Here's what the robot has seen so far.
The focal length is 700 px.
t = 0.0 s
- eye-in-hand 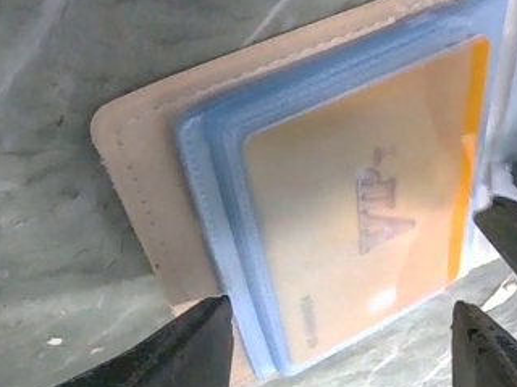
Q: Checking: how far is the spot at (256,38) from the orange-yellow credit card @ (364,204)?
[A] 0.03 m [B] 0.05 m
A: B
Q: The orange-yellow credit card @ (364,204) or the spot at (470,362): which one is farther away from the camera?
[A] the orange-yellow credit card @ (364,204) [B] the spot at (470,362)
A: A
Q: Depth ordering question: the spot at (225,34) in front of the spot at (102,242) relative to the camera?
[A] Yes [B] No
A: A
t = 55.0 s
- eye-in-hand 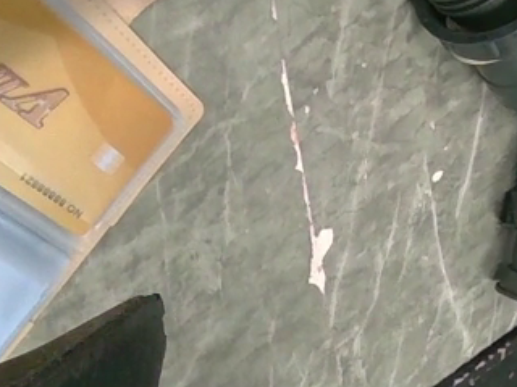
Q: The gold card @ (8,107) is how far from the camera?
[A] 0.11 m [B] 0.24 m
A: B
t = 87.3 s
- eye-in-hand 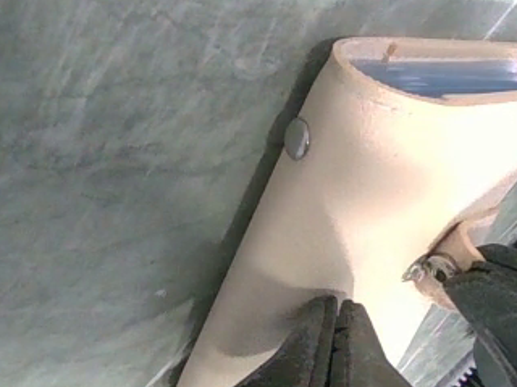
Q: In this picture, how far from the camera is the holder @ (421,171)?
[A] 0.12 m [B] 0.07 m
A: A
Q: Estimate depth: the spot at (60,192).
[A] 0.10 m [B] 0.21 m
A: A
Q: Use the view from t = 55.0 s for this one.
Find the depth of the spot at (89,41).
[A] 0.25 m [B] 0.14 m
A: A
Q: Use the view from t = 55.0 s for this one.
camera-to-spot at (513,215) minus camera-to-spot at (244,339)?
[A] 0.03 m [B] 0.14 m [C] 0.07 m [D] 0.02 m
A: C
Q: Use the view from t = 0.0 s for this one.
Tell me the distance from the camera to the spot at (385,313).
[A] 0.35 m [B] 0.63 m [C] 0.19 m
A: C
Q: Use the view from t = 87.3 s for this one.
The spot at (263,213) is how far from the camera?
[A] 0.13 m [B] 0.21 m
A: A
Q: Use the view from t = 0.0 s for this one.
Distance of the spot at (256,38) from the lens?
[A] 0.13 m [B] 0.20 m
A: A
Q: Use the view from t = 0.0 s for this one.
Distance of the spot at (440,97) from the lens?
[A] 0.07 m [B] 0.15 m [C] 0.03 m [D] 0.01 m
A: B
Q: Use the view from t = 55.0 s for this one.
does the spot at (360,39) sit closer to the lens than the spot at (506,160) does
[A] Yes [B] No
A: A
